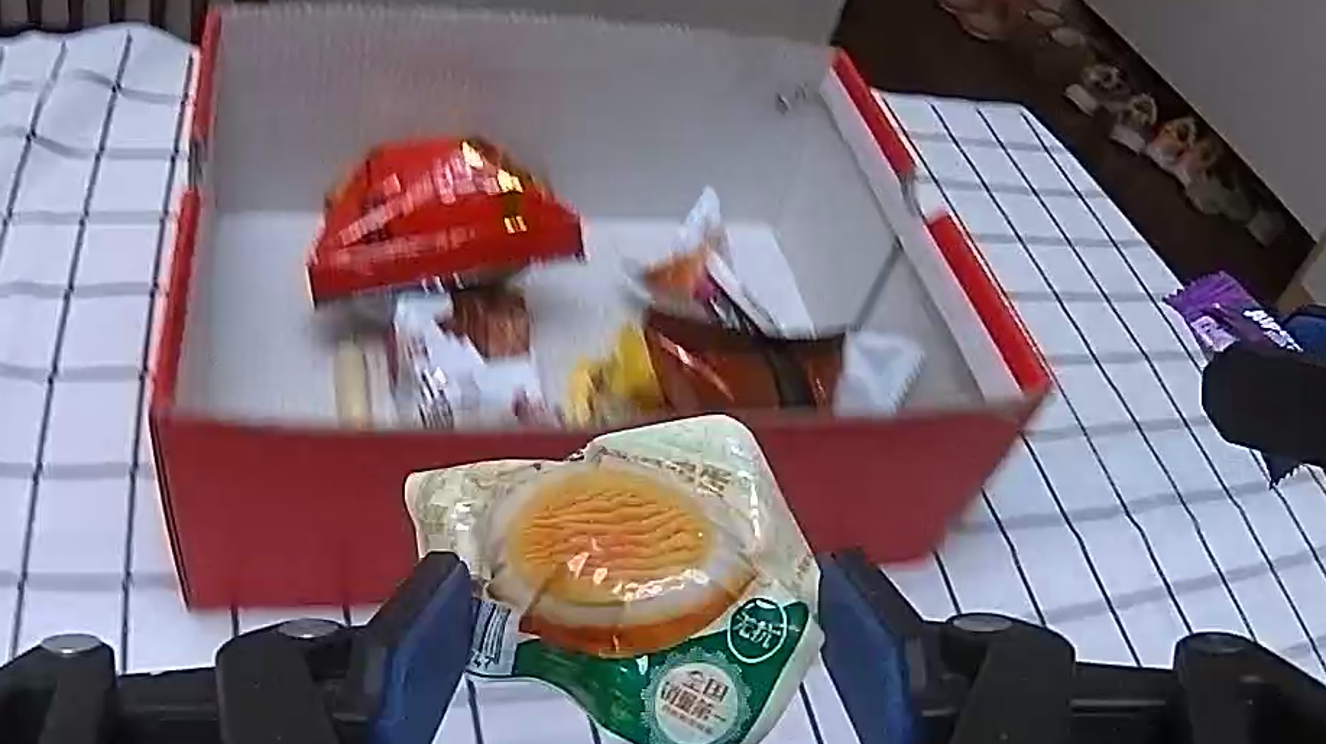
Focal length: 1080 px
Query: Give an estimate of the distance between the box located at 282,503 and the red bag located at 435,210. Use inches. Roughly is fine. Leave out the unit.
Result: 6
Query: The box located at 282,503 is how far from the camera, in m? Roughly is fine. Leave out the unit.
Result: 0.28
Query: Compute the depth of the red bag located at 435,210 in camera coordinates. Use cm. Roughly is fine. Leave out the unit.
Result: 40
